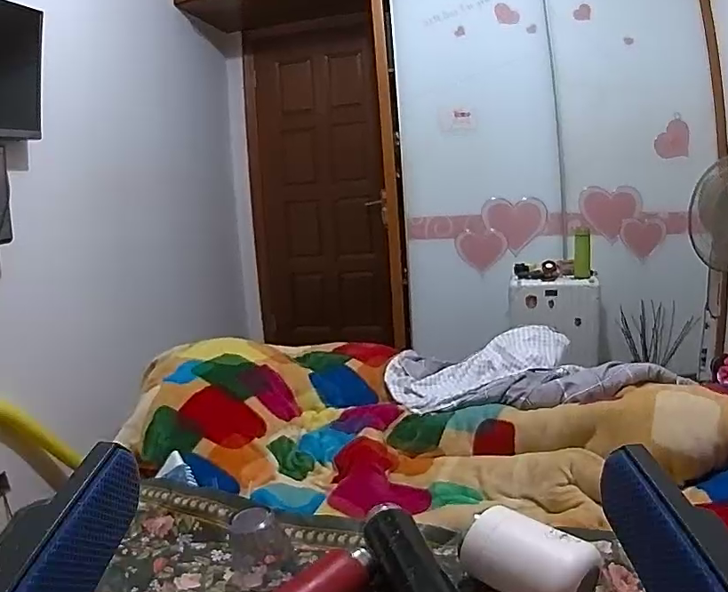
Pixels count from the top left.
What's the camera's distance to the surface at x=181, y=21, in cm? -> Roughly 247.7 cm from the viewpoint.
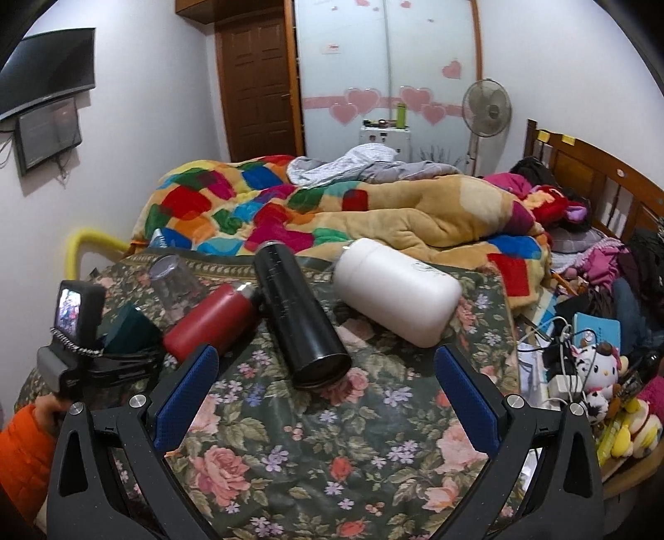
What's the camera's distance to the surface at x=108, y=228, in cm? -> Roughly 110.0 cm from the viewpoint.
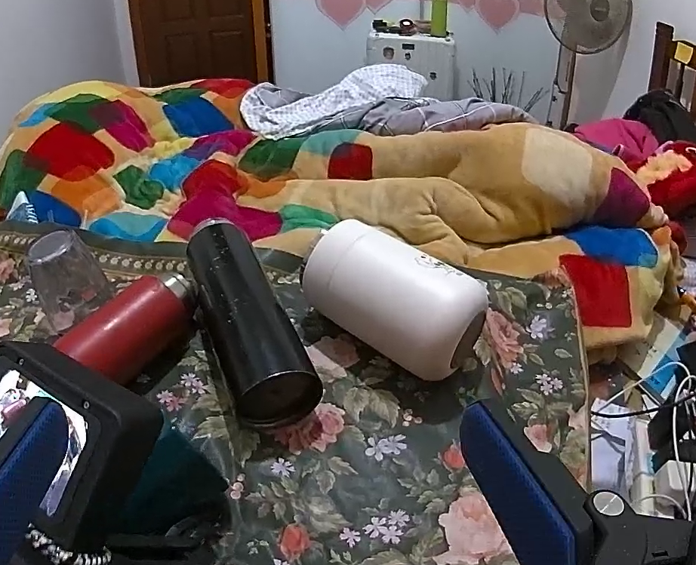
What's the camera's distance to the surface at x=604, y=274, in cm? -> Roughly 60.0 cm from the viewpoint.
